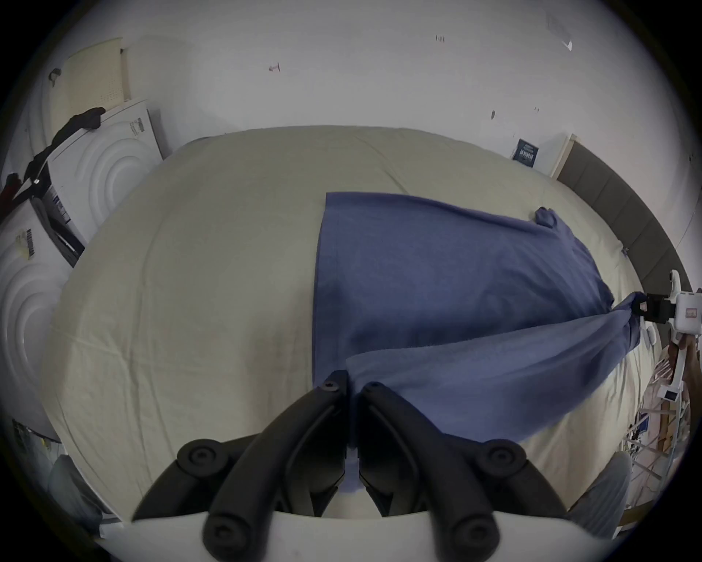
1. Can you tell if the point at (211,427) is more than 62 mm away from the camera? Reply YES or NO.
YES
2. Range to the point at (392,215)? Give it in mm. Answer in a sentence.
From the lens, the point at (392,215) is about 251 mm away.
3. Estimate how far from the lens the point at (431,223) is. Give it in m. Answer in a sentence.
Along the camera's viewing axis, the point at (431,223) is 0.245 m out.
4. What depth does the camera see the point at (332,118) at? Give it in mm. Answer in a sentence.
The distance between the lens and the point at (332,118) is 696 mm.
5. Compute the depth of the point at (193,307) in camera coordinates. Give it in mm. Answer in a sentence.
The point at (193,307) is at a depth of 185 mm.
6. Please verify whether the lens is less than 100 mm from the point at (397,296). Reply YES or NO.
NO
